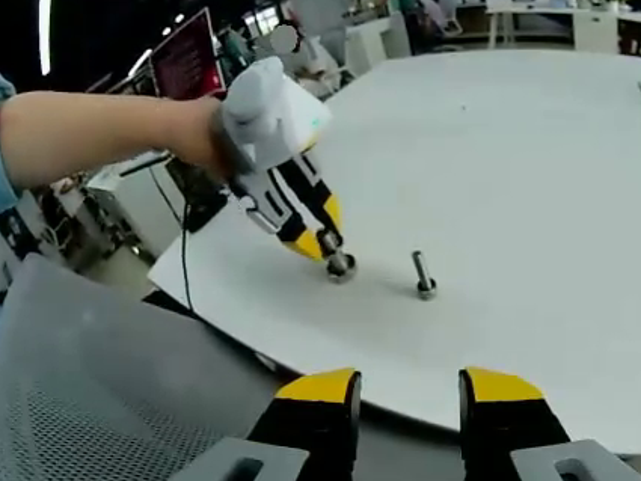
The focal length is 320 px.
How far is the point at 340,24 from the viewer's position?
466.9 cm

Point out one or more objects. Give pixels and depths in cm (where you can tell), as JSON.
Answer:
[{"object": "grey mesh chair", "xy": [86, 427]}, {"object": "washer", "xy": [338, 266], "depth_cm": 36.1}, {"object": "table", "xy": [569, 171], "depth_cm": 33.4}]

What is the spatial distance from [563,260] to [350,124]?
593 mm

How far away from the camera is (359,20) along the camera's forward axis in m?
4.101

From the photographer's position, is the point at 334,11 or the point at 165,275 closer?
the point at 165,275

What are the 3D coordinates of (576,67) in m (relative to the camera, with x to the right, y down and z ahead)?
(0.692, -0.504, 0.583)

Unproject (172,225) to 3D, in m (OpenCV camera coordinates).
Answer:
(-1.108, -0.099, 2.189)

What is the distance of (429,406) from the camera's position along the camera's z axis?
226 millimetres

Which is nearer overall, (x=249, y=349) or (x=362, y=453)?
(x=362, y=453)

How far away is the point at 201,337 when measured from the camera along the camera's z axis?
1.278ft

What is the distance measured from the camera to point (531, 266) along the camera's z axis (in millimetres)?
270

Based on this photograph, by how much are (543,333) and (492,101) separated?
1.812 ft

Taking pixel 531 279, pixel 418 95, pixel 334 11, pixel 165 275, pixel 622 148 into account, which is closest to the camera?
pixel 531 279

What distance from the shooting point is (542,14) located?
9.885ft

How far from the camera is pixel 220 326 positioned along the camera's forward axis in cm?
40.5

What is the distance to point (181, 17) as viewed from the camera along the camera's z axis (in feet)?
13.815

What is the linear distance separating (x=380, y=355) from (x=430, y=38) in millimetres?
4444

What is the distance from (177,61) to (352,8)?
503.5cm
